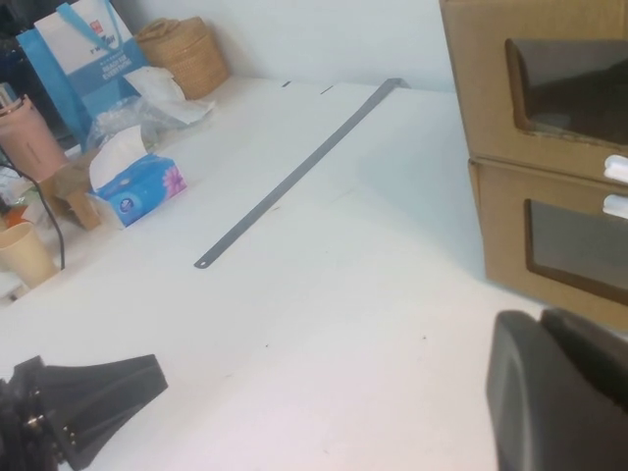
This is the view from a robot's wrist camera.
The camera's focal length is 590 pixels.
If you index the photo as a matrix with rows counted from the top, does the blue tissue pack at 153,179 sit in an earlier row than the long grey metal strip? No.
For someone behind the camera facing the same way, is the woven basket at 178,46 on their right-hand side? No.
Imagine looking back at the camera from the far side of the scene. Would the long grey metal strip be on your left or right compared to the blue tissue pack? Left.
If you removed whichever of the blue tissue pack or the long grey metal strip is further left in the image, which would remain? The long grey metal strip.
If the image were rotated 180 degrees, which side would the woven basket at 178,46 be on, left or right? Right.
